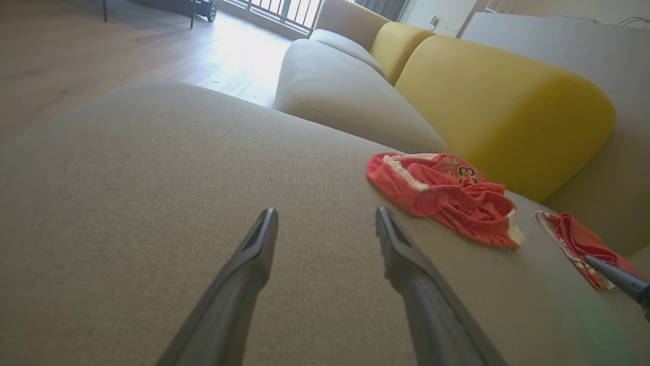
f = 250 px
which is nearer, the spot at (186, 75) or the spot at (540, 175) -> The spot at (540, 175).
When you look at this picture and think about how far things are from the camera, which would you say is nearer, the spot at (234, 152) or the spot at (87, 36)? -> The spot at (234, 152).
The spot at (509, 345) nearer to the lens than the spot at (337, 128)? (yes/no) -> Yes.
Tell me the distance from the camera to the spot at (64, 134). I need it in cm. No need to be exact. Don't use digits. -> Twenty-three centimetres.
